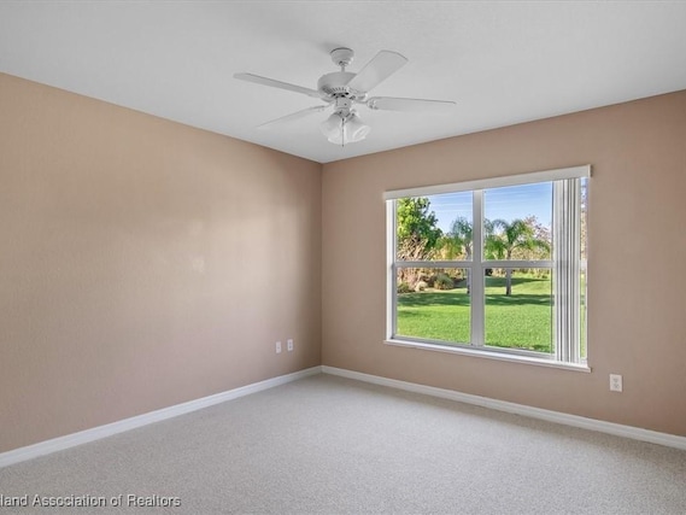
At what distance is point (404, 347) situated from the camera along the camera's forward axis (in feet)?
14.1

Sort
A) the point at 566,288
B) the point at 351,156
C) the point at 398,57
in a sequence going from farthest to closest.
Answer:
the point at 351,156
the point at 566,288
the point at 398,57

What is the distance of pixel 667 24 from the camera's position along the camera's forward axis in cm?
206

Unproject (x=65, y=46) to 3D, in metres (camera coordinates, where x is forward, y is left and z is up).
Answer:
(2.34, 1.51, 1.15)

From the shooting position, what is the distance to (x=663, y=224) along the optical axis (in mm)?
2943

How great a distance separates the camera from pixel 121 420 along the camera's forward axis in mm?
3203

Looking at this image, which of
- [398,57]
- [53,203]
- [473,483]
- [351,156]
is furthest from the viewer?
[351,156]

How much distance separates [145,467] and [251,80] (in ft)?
7.70

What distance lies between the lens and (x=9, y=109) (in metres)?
2.69

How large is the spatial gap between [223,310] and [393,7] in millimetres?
2908

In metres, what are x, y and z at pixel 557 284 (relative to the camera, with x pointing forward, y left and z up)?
(3.44, -1.75, -0.22)

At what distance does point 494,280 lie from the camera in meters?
3.90

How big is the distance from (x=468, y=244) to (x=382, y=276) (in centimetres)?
95

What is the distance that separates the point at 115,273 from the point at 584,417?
3722mm

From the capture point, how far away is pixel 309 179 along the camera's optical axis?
486 centimetres

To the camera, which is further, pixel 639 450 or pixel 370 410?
pixel 370 410

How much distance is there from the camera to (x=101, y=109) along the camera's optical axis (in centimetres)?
313

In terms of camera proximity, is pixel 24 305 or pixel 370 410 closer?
pixel 24 305

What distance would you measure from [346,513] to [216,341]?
2.17 metres

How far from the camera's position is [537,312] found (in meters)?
3.69

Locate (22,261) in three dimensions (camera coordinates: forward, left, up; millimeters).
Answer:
(2738, 2049, -23)

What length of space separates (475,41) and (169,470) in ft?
9.91
